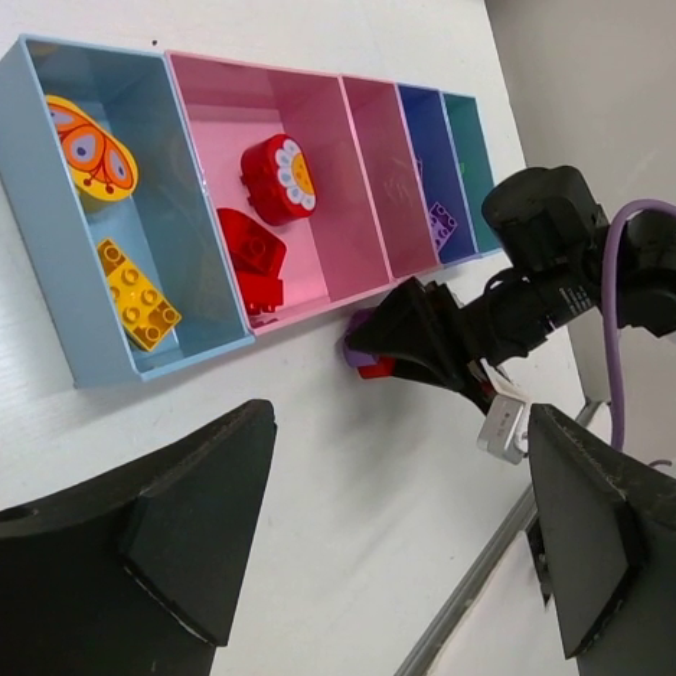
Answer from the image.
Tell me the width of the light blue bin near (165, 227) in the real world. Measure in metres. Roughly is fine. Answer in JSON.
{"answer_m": 0.10}
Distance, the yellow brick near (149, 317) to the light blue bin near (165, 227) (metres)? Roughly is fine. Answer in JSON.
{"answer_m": 0.06}
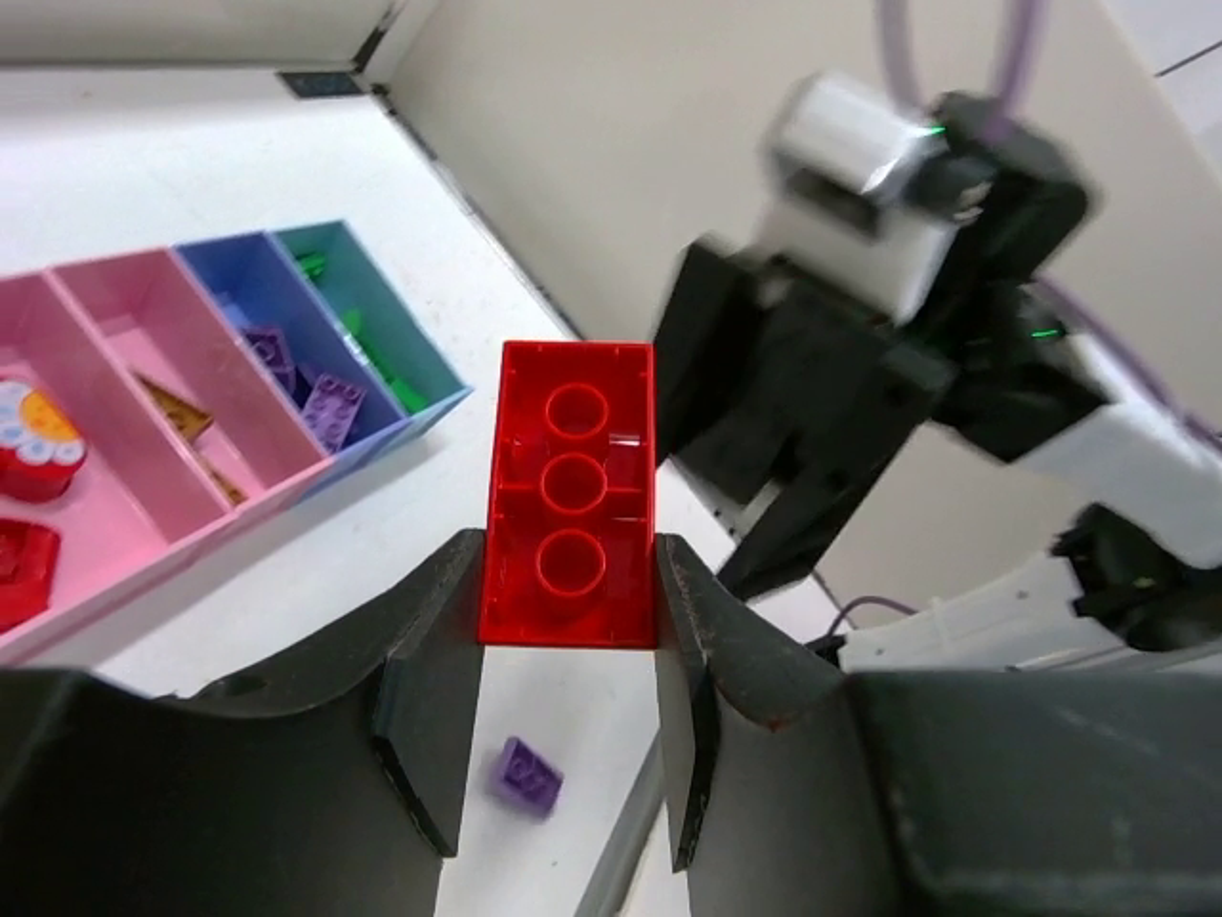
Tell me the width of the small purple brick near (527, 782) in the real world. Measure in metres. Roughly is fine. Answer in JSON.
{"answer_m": 0.03}
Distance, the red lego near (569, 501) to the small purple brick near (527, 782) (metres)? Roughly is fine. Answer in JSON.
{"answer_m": 0.42}
